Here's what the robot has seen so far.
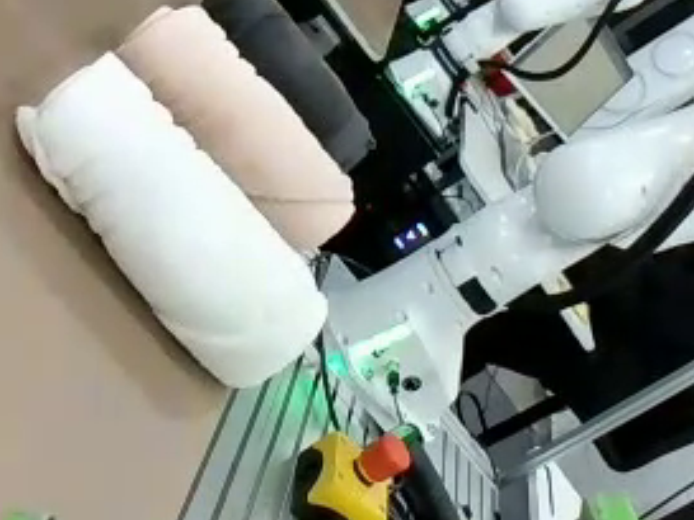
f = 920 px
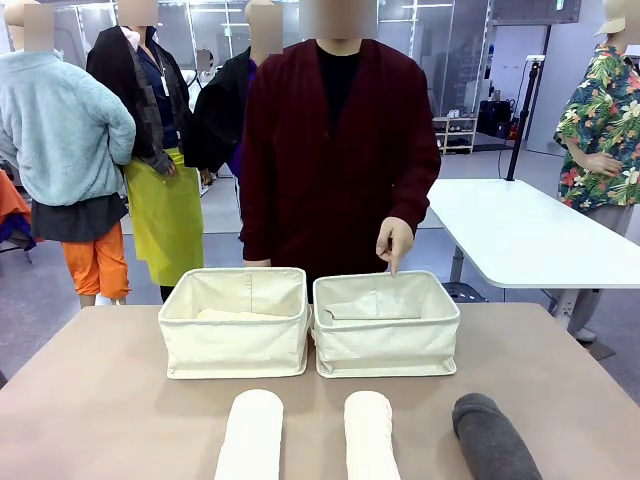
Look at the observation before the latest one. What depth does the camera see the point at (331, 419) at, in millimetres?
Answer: 956 mm
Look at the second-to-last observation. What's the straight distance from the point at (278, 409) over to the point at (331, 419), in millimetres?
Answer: 97 mm
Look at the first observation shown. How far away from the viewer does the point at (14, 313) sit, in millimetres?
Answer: 430 mm
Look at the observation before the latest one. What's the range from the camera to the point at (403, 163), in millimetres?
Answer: 2042 mm
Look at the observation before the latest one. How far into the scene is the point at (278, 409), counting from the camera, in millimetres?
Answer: 877 mm
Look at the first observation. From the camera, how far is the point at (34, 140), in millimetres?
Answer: 490 mm
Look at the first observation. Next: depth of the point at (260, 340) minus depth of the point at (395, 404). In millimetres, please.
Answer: -521 mm
